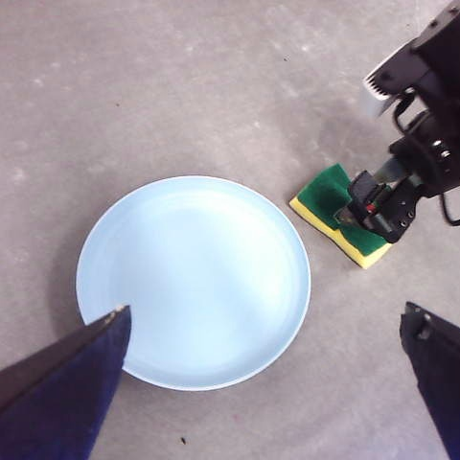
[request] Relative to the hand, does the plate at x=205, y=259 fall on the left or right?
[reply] Left.
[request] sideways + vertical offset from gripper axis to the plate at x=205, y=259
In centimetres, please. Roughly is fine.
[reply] 6 centimetres to the left, then 10 centimetres down.
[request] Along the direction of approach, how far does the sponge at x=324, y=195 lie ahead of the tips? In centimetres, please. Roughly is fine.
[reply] 30 centimetres.
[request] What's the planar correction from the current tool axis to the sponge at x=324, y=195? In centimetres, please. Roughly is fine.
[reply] 6 centimetres to the right, then 5 centimetres down.
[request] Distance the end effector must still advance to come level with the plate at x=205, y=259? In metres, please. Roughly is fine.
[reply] 0.26 metres.
